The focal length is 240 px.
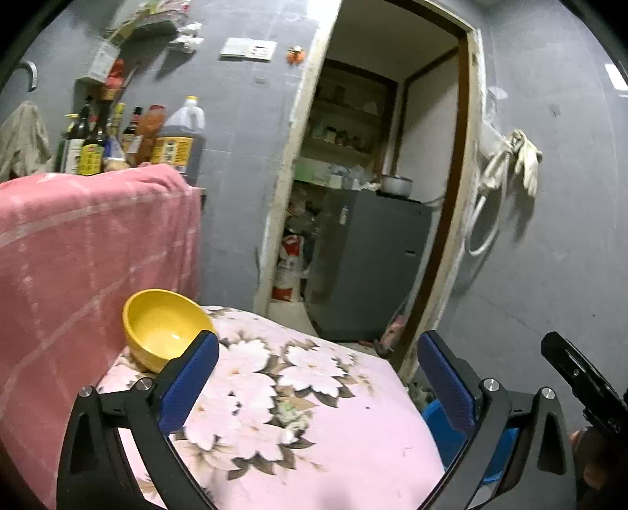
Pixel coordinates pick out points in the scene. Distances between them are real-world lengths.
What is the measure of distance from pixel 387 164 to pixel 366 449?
6.651 ft

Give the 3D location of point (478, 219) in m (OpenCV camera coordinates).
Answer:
(0.686, -0.186, 0.832)

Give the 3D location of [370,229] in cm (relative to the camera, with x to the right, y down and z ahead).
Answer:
(27.4, -17.1, 116.6)

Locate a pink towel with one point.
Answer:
(90,251)

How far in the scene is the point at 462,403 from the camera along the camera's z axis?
0.061 metres

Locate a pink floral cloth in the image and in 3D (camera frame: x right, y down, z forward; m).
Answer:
(314, 412), at (-0.001, 0.207, 0.291)

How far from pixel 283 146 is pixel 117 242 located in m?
0.563

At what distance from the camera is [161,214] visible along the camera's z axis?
13.93 inches

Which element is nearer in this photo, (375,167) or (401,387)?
(401,387)

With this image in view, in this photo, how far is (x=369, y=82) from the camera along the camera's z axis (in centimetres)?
170.3

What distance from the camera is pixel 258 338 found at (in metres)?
0.386

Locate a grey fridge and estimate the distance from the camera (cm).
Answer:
(369, 266), 122.4 cm

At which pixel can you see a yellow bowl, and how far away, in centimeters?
[165,325], 32.0 centimeters

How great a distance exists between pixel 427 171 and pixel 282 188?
1.098m

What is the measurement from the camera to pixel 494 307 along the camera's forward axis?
0.732 meters

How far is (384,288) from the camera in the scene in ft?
4.209

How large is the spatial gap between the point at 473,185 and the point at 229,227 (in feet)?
3.028

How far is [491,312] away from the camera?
739 mm

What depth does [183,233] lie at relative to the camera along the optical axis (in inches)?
18.54

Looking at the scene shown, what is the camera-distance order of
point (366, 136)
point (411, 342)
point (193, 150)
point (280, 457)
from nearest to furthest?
point (280, 457) < point (193, 150) < point (411, 342) < point (366, 136)

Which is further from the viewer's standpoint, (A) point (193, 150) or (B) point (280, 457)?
(A) point (193, 150)
